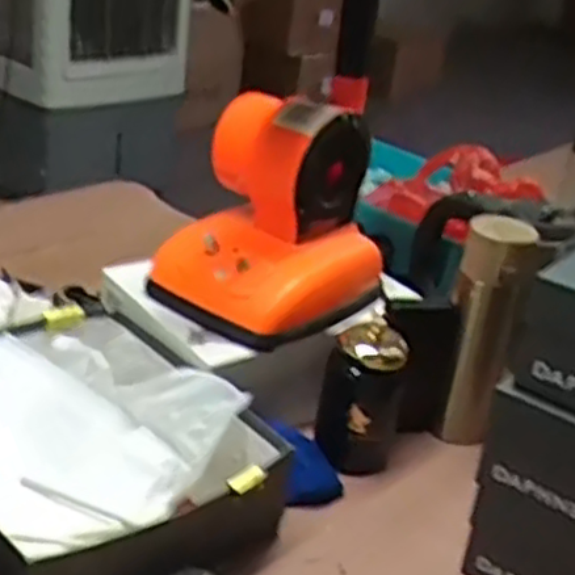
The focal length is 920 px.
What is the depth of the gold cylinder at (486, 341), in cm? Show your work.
Edges: (509, 217), (459, 445)
Real size ≈ 23.5 cm
Size in pixels = √((509 − 459)² + (445 − 217)²) = 233 px
Depth = focal length × real size / size in pixels = 920 × 23.5 / 233 = 92.8 cm
